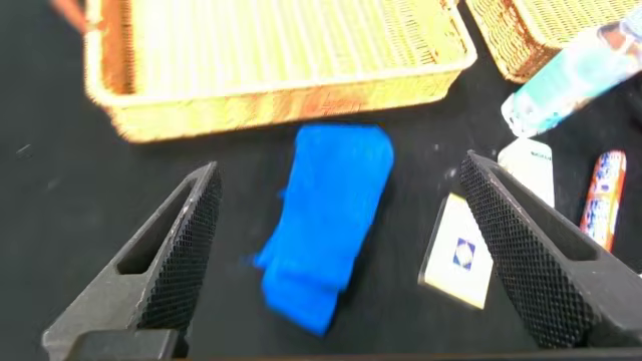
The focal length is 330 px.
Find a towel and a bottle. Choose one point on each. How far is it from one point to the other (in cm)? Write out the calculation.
Towel: at (326, 226), depth ≈ 28.2 cm
Bottle: at (572, 74), depth ≈ 32.7 cm
Gap across the image ≈ 29.2 cm
Depth gap = 32.7 − 28.2 = 4.5 cm
Straight-line distance = √(gap across the image² + depth gap²) = √(29.2² + 4.5²) = 29.5 cm
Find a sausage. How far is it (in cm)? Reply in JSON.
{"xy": [602, 196], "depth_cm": 35.8}
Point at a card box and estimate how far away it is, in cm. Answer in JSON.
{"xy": [460, 263], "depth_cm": 31.2}
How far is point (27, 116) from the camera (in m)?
0.337
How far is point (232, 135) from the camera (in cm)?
35.9
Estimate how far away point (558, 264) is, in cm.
7.4
